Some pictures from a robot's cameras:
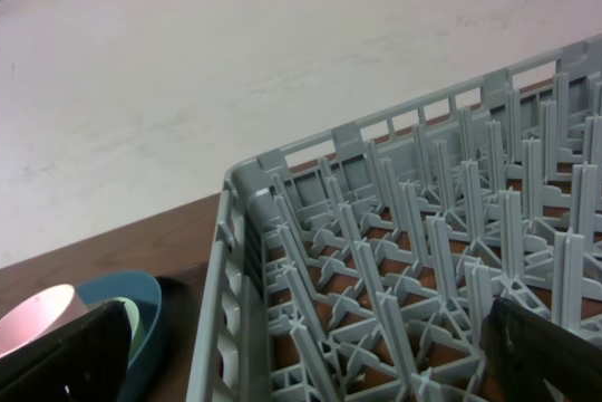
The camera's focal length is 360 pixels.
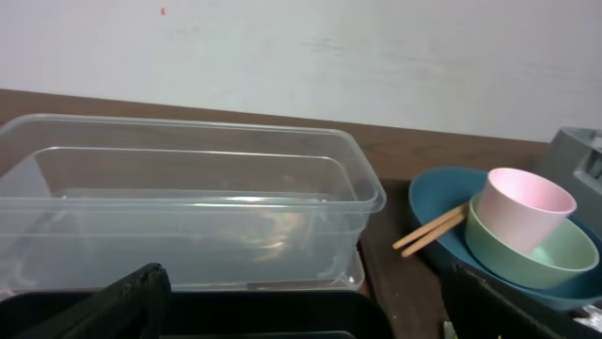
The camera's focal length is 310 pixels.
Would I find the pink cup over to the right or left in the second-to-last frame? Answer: Left.
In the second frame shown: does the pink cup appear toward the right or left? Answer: Right.
